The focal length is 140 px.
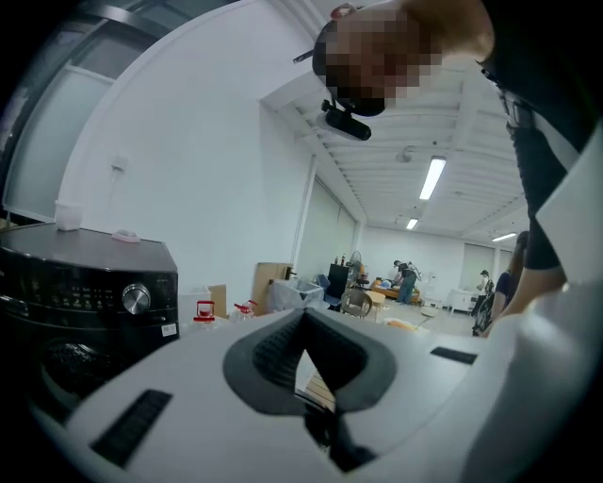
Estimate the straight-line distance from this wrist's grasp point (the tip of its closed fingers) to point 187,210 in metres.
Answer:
1.08

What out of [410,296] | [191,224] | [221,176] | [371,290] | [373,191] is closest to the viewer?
[191,224]

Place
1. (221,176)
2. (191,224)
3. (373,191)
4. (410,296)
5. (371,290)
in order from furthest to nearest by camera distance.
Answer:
(371,290) → (410,296) → (373,191) → (221,176) → (191,224)

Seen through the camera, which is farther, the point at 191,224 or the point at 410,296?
the point at 410,296

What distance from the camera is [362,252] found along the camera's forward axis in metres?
5.17

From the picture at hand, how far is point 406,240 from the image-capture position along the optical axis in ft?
14.78

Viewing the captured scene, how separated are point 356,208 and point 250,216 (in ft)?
11.46

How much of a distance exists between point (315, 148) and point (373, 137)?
0.80m

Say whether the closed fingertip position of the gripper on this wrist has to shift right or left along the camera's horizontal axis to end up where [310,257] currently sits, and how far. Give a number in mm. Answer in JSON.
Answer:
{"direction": "right", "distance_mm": 143}

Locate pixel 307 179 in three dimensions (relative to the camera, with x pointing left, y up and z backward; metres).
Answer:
(-0.079, 0.840, -1.879)

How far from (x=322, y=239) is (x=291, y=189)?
4.623ft

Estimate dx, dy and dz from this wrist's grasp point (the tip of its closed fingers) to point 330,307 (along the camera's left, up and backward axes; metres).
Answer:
(-0.427, -0.973, -1.940)

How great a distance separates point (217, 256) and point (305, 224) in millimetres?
1467

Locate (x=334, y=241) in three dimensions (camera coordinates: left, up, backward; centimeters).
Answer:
(-75.9, -1.5, -331.7)

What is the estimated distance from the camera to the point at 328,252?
314.8cm

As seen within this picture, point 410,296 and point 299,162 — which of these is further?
point 410,296

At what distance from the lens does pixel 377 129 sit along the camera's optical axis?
131.6cm

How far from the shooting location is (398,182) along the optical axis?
2.23 m

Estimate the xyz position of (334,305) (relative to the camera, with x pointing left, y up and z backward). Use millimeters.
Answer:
(-493, -999, -2054)

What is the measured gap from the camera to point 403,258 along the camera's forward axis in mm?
4457

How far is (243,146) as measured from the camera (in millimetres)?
1043

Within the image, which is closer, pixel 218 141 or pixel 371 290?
pixel 218 141

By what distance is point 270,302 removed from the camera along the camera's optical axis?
1.46 meters

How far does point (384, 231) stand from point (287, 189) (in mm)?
4695

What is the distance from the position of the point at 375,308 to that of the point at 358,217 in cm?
289.2

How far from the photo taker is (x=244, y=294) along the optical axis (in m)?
1.29

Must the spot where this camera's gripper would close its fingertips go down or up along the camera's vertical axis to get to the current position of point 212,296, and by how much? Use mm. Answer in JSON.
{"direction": "down", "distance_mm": 401}
